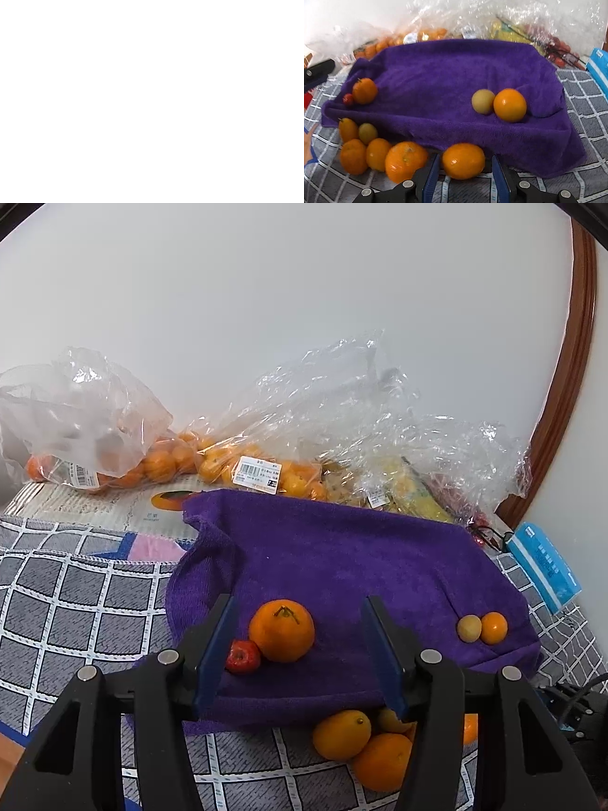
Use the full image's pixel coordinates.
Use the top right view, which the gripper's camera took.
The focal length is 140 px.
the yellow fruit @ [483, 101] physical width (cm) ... 2.4
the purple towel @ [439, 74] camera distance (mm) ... 224
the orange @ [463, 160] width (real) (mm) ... 35
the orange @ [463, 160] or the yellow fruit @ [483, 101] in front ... orange
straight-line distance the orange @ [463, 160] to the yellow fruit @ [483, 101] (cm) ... 6.9
